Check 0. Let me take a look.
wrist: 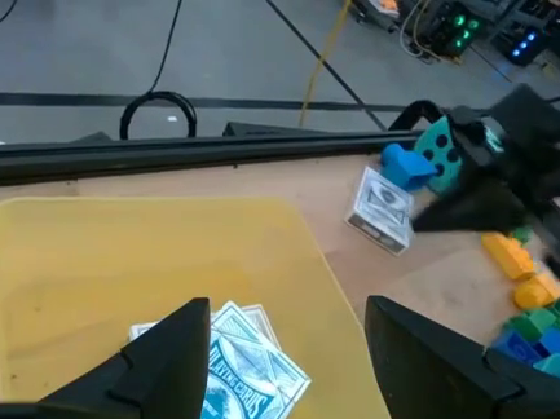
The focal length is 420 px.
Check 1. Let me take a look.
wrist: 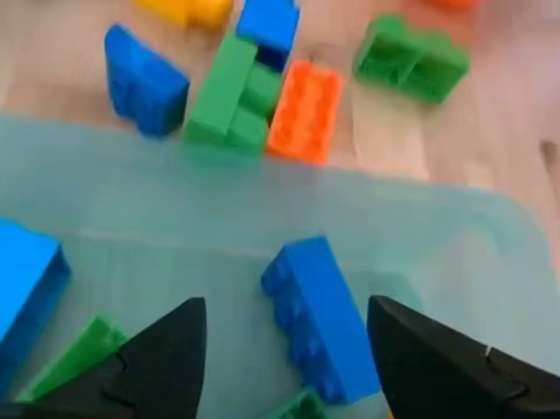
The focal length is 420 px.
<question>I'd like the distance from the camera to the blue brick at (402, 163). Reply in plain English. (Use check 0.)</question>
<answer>489 mm.</answer>
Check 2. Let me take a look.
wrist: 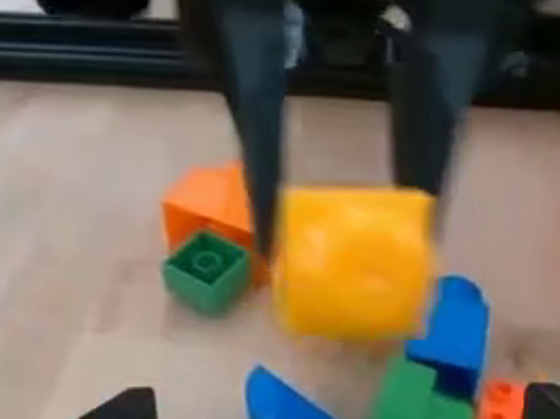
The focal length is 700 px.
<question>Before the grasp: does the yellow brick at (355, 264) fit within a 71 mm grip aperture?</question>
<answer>yes</answer>
